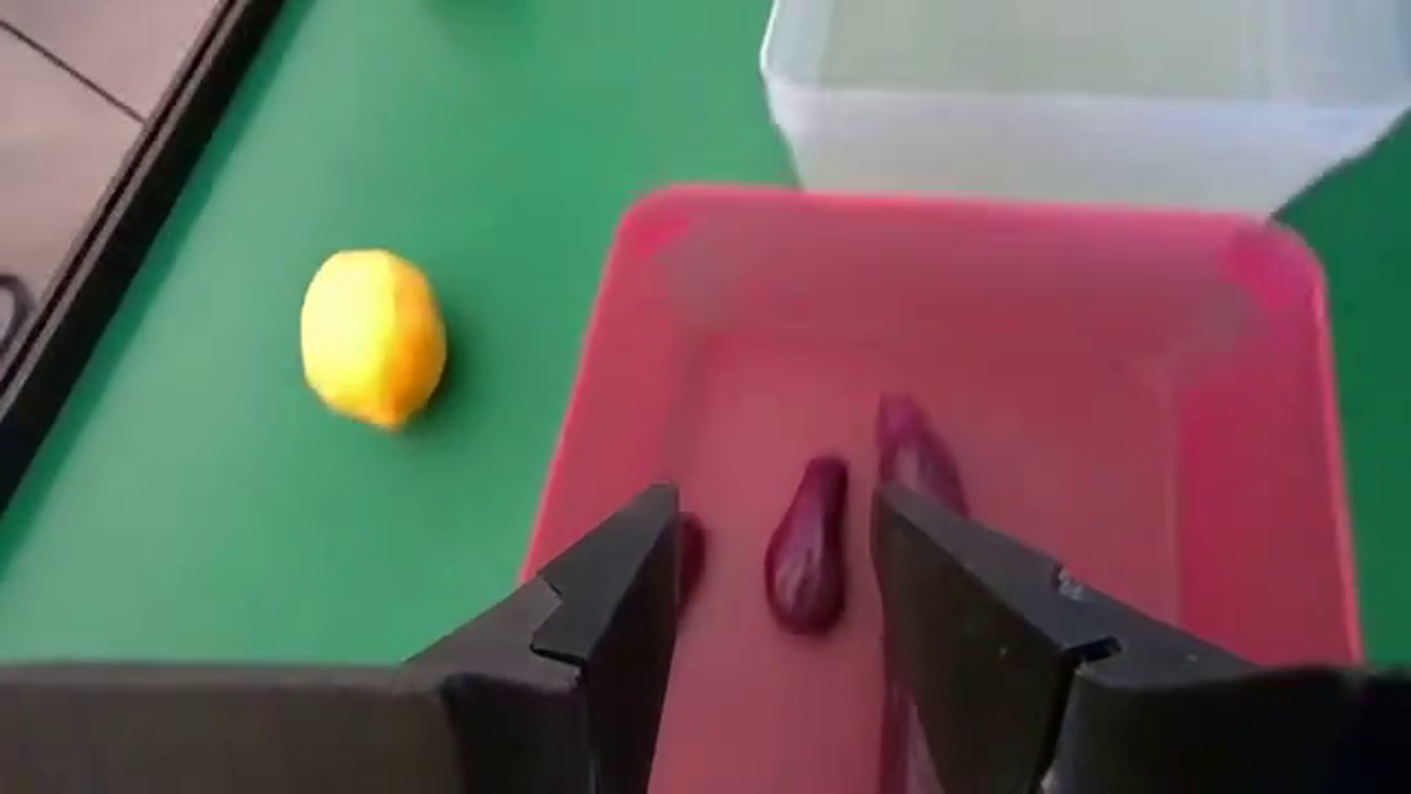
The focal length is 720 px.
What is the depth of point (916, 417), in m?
0.24
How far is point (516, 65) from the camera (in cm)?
35.0
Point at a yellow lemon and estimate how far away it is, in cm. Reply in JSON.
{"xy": [369, 318], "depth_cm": 25.2}
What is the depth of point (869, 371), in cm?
25.7
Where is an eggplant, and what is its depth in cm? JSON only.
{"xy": [805, 583], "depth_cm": 21.4}
